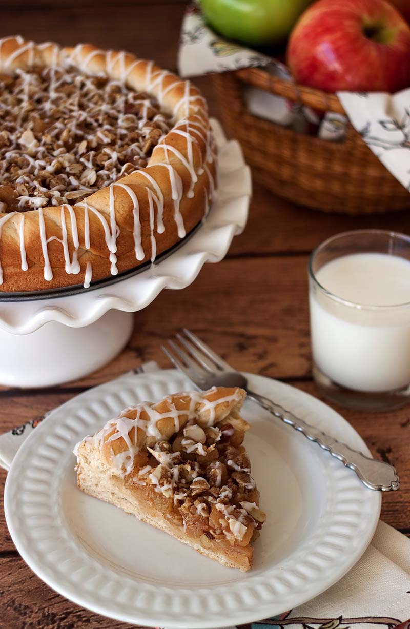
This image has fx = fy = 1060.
Q: Can I get the width of the cake slice seen at <180, 470>?
A: 2.4 in
B: 3.9 in
A: B: 3.9 in
Q: How much distance lies between the silver fork seen at <226, 376> and the cake slice seen at <180, 470>, point to point?
A: 7.0 in
B: 4.0 in
A: B: 4.0 in
